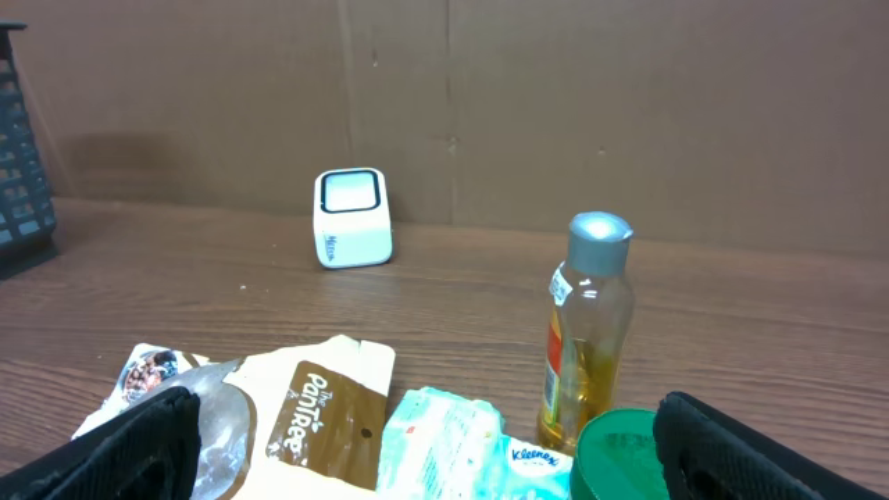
Operator: State whether the yellow bottle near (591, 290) appears left or right of the gripper.
Robot: Compared with the jaws, the yellow bottle is off to the right.
Operator: What's the approach distance from the fingertips to the yellow bottle?
Robot: The approach depth from the fingertips to the yellow bottle is about 137 mm.
